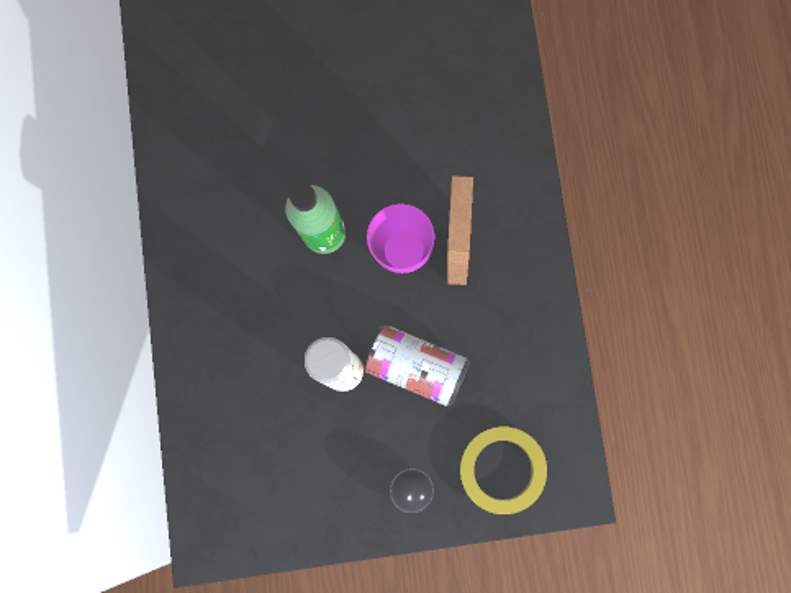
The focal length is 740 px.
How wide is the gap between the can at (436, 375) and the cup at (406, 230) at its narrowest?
about 7 centimetres
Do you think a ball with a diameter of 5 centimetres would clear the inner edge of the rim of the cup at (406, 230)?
yes
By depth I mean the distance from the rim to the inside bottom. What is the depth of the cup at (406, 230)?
about 7 centimetres
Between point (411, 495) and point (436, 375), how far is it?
about 15 centimetres
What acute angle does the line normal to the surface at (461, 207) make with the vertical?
about 0 deg
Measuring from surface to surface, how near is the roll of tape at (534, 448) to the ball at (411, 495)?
about 4 centimetres
